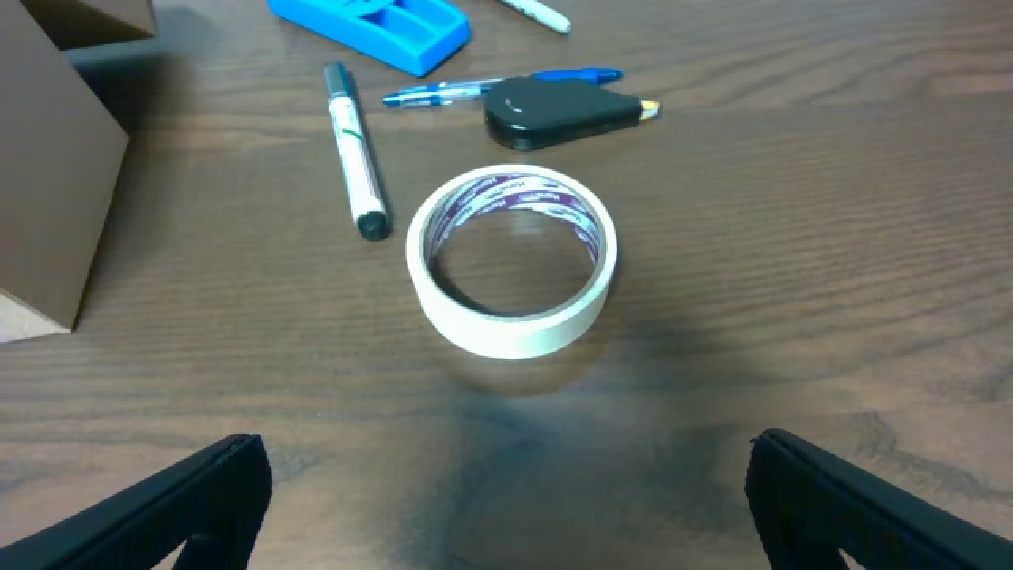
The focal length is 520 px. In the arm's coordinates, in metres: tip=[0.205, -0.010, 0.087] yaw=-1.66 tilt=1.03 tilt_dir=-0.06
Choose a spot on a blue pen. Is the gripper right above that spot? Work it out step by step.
Blue pen: at (437, 94)
Where the gripper would land: (514, 547)
Gap right in the picture: about -0.045 m
Gap up in the picture: about 0.239 m
Picture right, in the arm's axes = (cos(yaw), sin(yaw)) = (cos(-1.66), sin(-1.66)) = (-0.089, -0.996)
Picture up, in the arm's axes = (-sin(yaw), cos(yaw)) = (0.996, -0.089)
Move = gap right * picture right + gap up * picture up = -0.045 * (-0.089, -0.996) + 0.239 * (0.996, -0.089) = (0.242, 0.024) m
New position = tip + move = (0.205, -0.010) + (0.242, 0.024) = (0.447, 0.014) m
Distance to move = sqrt(0.242^2 + 0.024^2) = 0.243 m
Lined up (within 0.02 m)? 0.243 >= 0.02, so no
